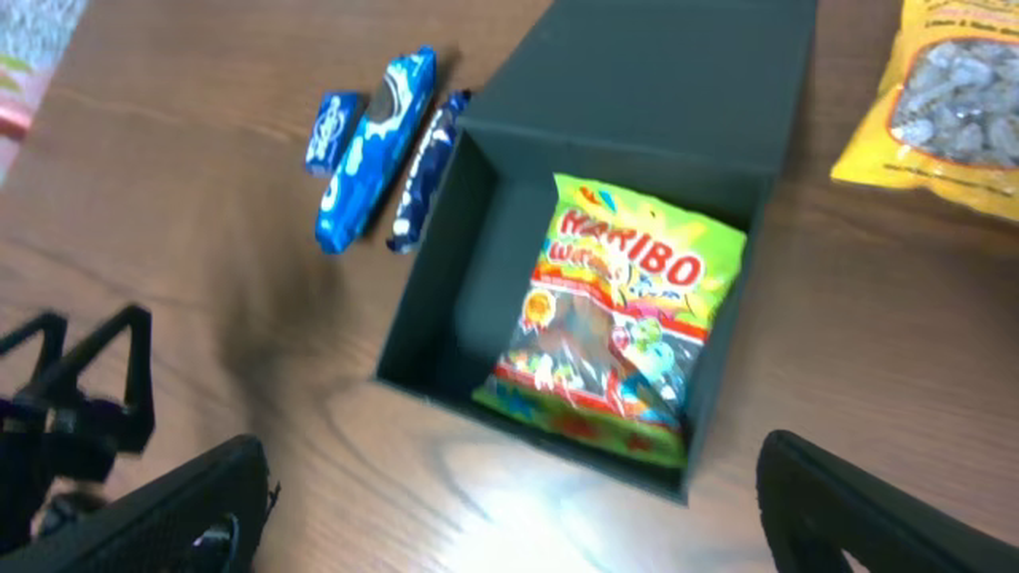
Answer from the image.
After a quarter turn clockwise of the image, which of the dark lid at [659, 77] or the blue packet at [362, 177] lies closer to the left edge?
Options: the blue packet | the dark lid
the blue packet
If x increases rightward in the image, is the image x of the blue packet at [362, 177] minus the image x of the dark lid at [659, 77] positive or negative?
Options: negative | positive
negative
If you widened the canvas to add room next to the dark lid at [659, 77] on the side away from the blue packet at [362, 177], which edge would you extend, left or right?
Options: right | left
right
